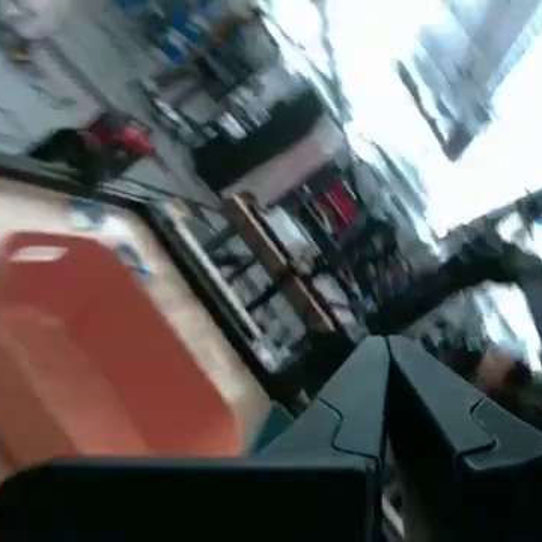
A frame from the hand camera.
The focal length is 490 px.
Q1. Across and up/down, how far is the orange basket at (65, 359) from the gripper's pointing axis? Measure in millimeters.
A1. Move 238 mm to the left and 143 mm down.

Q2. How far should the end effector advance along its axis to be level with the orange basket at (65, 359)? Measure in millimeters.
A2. About 249 mm along the axis.

